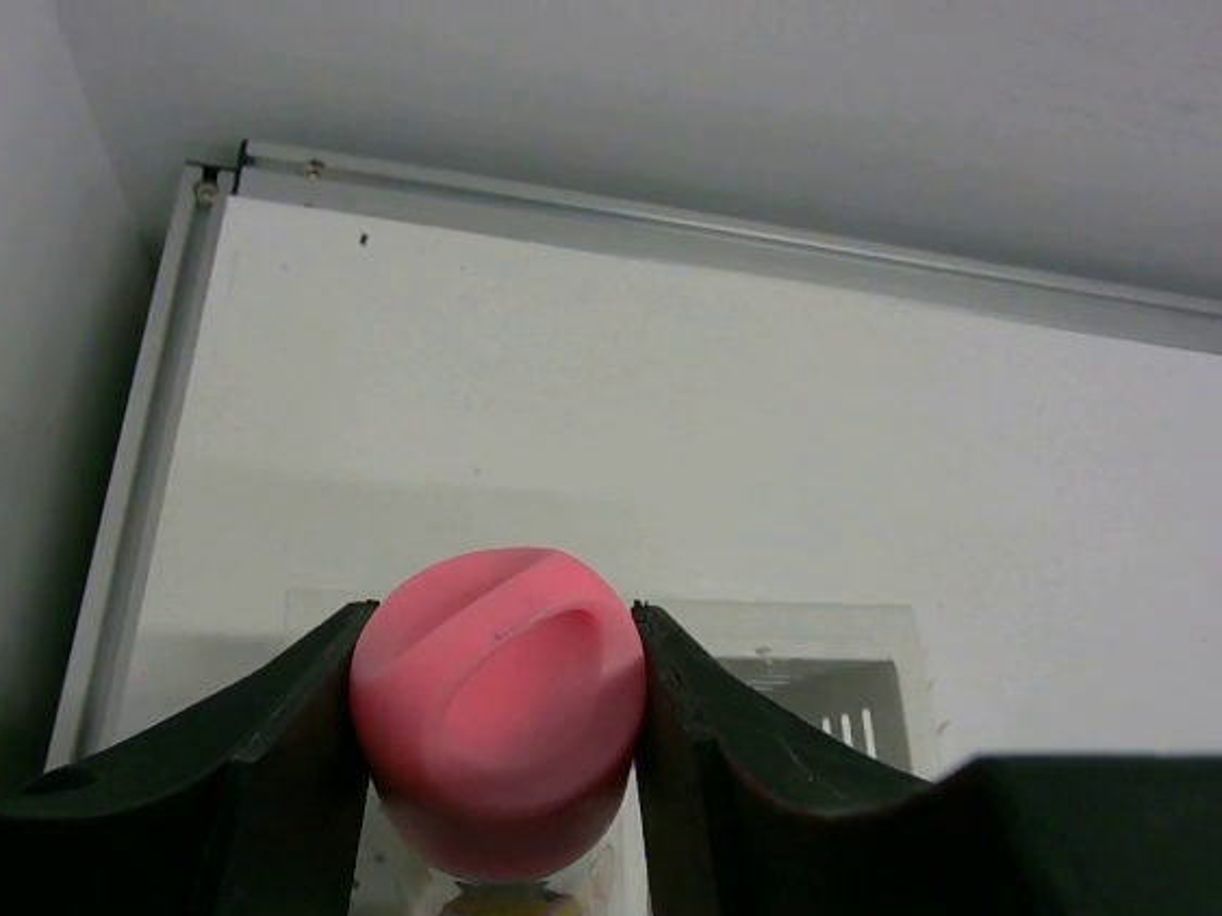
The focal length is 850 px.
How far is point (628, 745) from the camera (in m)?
0.12
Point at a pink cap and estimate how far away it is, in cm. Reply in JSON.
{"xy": [498, 667], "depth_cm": 11.5}
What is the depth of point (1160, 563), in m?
0.44
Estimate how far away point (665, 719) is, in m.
0.10
